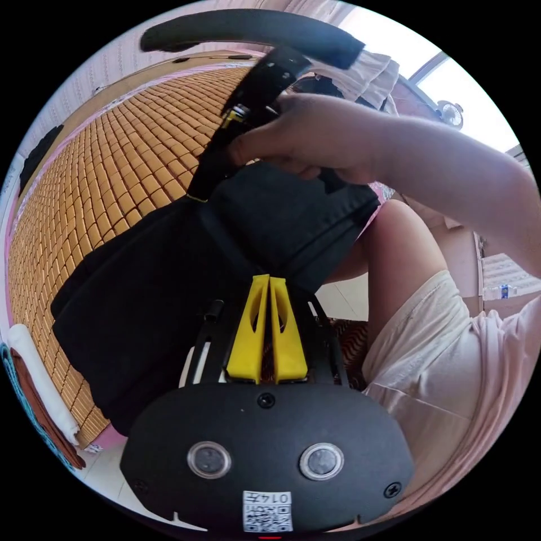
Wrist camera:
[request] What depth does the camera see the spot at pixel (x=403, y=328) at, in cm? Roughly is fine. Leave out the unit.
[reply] 22
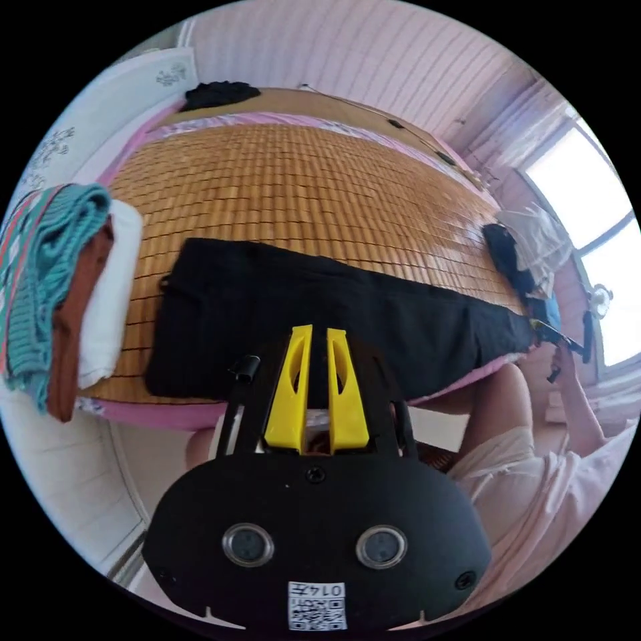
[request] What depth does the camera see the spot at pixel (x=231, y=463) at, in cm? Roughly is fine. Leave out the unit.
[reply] 5
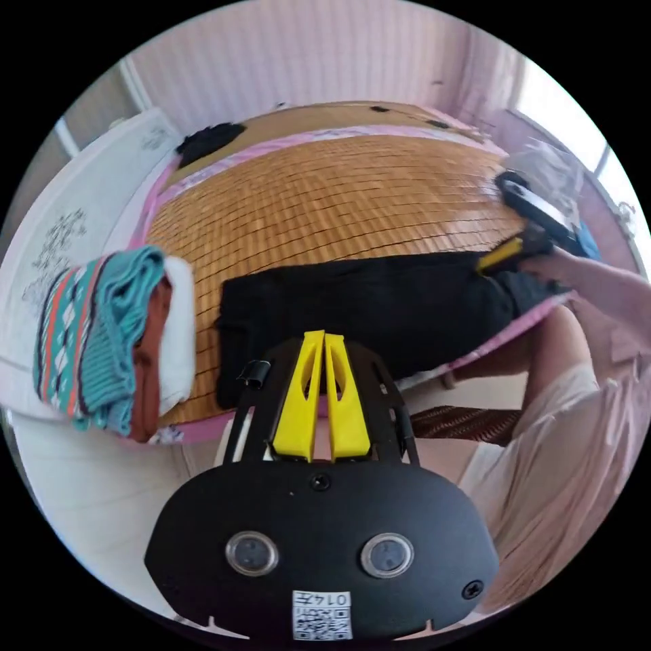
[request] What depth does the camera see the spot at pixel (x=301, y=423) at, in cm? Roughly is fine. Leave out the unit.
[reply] 7
